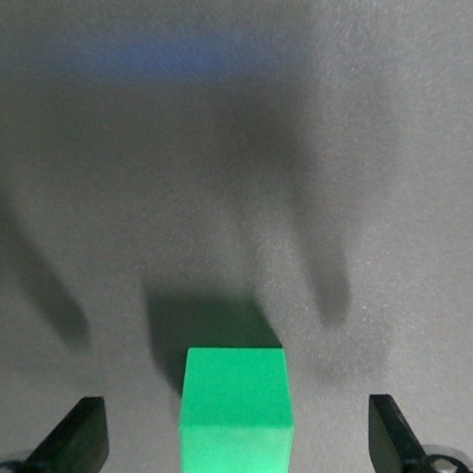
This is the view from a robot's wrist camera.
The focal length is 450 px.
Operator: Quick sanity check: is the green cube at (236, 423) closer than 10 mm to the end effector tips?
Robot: no
